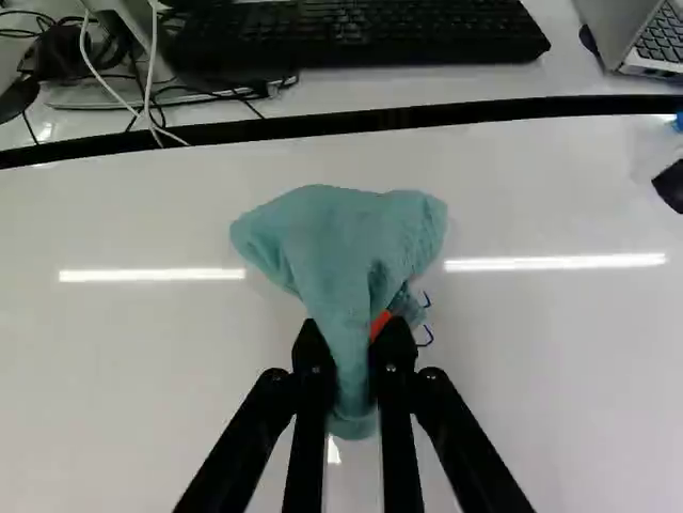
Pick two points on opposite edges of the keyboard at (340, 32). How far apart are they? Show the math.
Real span ≈ 43.2 cm
Edges: (175, 38), (538, 26)
Span in pixels = √((538 - 175)² + (38 - 26)²) = 363 px
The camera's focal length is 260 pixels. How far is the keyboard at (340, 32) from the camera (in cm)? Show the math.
Depth = focal length × real span / span in pixels = 260 × 43.2 / 363 = 30.9 cm
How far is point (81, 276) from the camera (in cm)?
23.8
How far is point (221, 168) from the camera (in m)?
0.275
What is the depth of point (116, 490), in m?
0.176
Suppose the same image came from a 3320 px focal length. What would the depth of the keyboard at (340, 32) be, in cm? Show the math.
Depth = focal length × real span / span in pixels = 3320 × 43.2 / 363 = 395.1 cm
